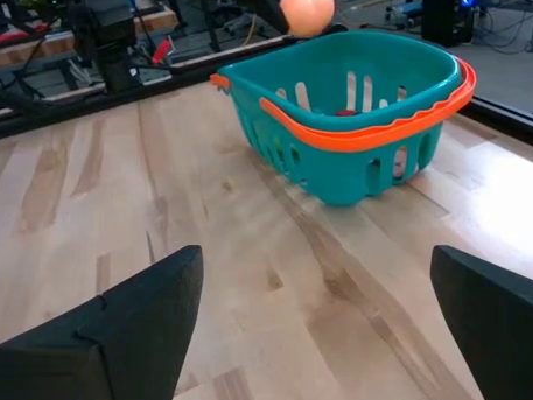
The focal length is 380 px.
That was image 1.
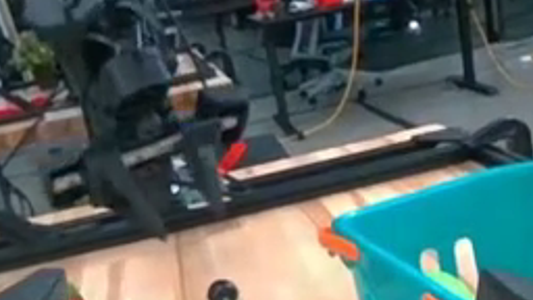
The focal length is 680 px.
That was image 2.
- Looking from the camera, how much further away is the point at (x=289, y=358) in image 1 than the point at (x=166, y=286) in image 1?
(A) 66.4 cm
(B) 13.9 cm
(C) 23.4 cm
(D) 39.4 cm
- B
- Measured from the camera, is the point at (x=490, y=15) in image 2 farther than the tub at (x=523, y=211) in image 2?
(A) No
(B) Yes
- B
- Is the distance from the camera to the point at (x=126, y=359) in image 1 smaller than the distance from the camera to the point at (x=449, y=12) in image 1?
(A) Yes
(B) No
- A
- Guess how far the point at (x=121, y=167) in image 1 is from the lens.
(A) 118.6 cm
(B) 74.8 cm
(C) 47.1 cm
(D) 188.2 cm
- C
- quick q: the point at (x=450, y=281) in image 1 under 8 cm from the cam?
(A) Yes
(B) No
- B
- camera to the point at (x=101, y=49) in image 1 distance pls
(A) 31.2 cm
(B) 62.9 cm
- B
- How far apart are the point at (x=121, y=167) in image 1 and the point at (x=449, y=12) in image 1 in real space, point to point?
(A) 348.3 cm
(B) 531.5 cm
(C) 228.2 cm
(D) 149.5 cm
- A
